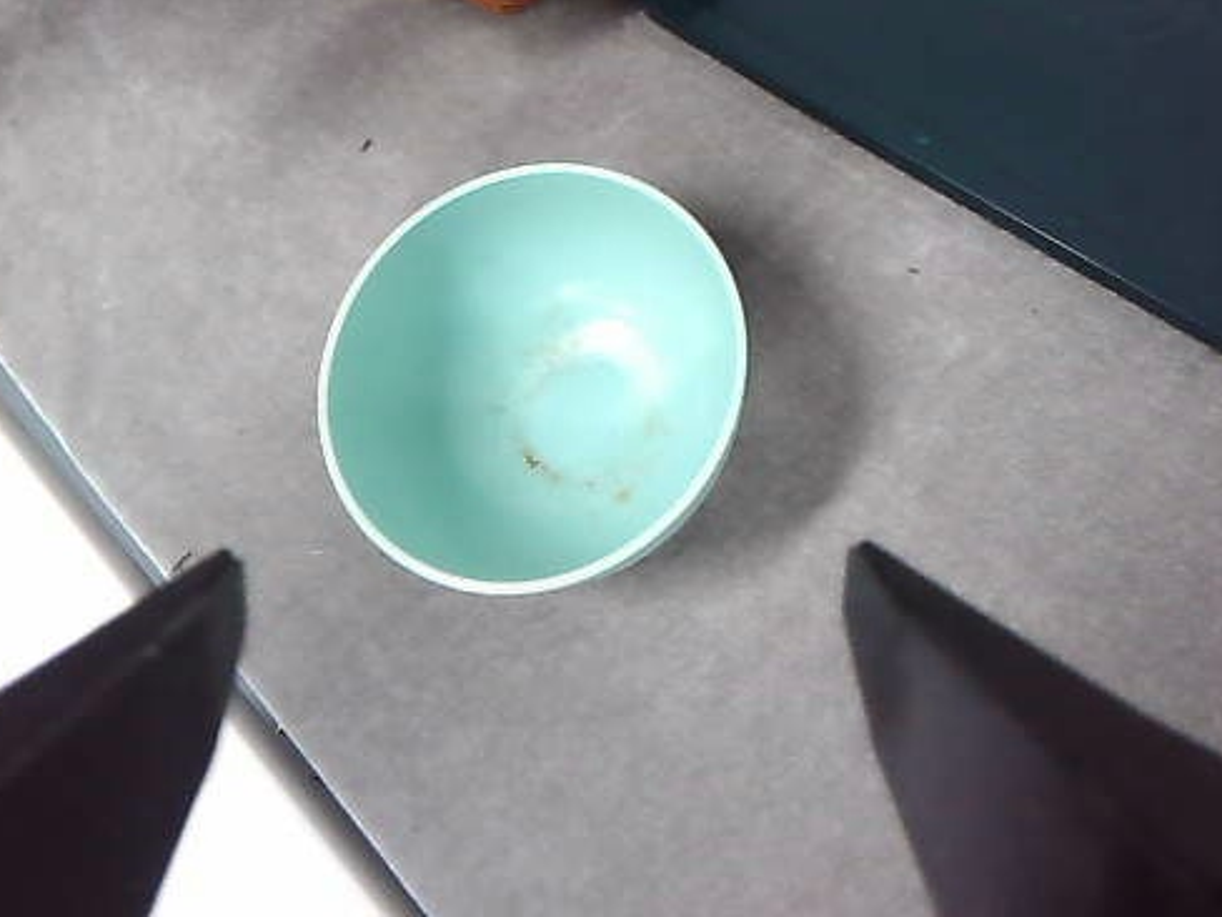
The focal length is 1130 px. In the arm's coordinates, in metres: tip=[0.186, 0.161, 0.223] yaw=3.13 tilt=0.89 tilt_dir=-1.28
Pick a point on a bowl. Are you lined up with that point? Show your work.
Bowl: pixel (532, 379)
Spot straight below the gripper: (805, 755)
Gap right in the picture: about -0.072 m
Gap up in the picture: about 0.112 m
Picture right, in the arm's axes = (cos(yaw), sin(yaw)) = (cos(3.13), sin(3.13)) = (-1.000, 0.012)
Picture up, in the arm's axes = (-sin(yaw), cos(yaw)) = (-0.012, -1.000)
Move = gap right * picture right + gap up * picture up = -0.072 * (-1.000, 0.012) + 0.112 * (-0.012, -1.000) = (0.071, -0.113) m
New position = tip + move = (0.186, 0.161) + (0.071, -0.113) = (0.257, 0.048) m
Length of the move = sqrt(0.071^2 + (-0.113)^2) = 0.133 m
Lined up (within 0.02 m)? 0.133 >= 0.02, so no
